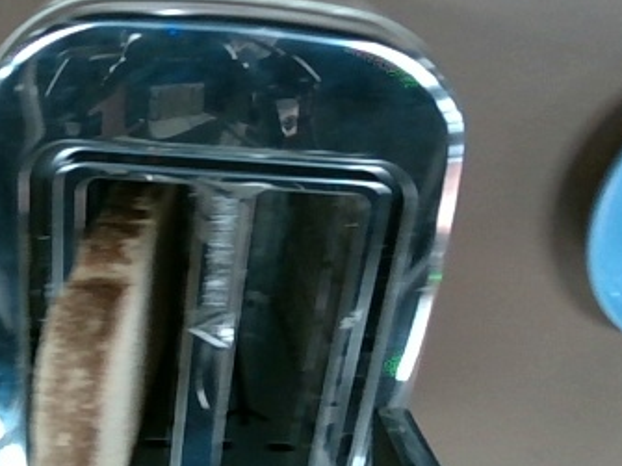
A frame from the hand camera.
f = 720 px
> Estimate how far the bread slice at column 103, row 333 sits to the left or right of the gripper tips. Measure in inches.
Looks like 0.8 in left.
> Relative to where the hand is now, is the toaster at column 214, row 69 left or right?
The answer is right.
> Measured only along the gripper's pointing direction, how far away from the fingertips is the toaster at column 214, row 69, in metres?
Roughly 0.048 m ahead of the tips.
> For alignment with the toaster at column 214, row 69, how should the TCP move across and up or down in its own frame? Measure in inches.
You'd move 0.4 in right and 3.3 in up.
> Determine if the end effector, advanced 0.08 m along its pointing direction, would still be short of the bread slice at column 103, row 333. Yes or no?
No
